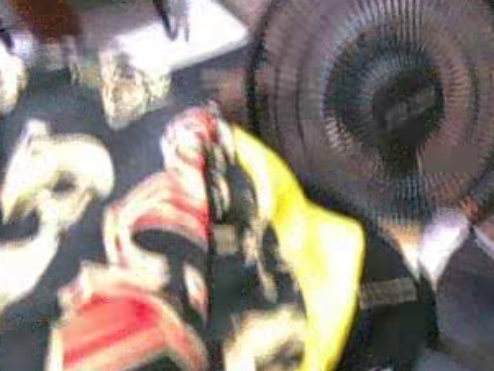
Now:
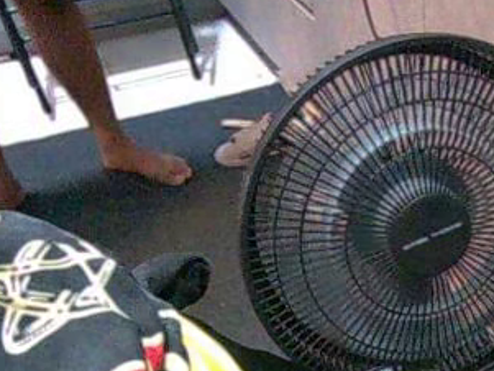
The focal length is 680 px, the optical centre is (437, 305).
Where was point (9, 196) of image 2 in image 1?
hidden
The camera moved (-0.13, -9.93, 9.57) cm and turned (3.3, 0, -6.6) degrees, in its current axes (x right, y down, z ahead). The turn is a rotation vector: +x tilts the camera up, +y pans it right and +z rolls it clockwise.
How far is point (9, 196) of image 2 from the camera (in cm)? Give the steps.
Match in image 1: hidden, so can't triangulate
Estimated depth ≈ 133.7 cm
